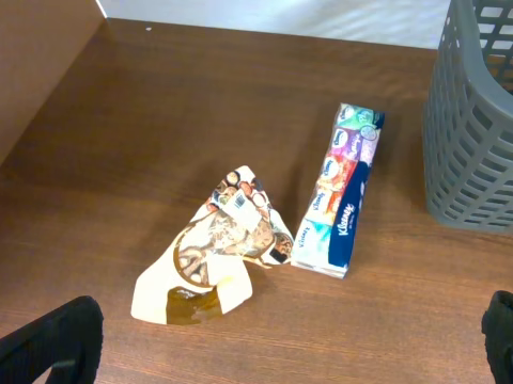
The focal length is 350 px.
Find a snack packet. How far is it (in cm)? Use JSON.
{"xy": [192, 286], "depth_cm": 42.3}
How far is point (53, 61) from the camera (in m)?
0.635
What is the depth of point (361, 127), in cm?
52.1
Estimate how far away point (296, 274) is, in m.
0.475
